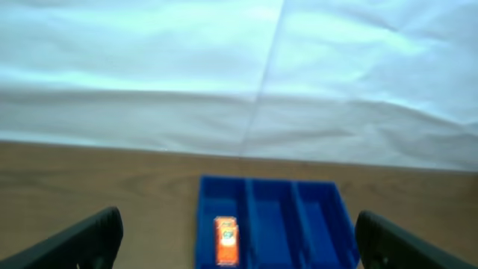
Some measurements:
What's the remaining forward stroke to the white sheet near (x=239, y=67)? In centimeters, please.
38.8 cm ahead.
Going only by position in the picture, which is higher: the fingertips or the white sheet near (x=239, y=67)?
In the picture, the white sheet near (x=239, y=67) appears higher than the fingertips.
